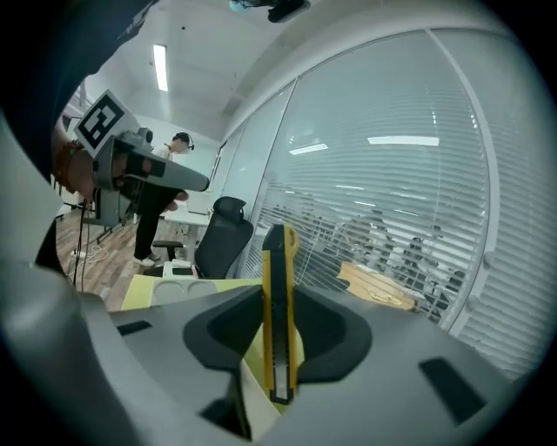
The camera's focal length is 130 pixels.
1. What's the depth of the point at column 278, row 295 in this frame? I need it in metres.
0.10
2. please estimate depth for the point at column 340, row 106
I need it in metres.
0.47
3. How far is the point at column 191, row 119 from me, looking through this camera? I need it in metres.
2.29
4. How much distance lies between the point at column 278, row 295 and the point at column 191, row 119, point to point? I need it in metres.
3.92
5. Does the point at column 227, row 126 lie beyond 1 m of the camera?
Yes
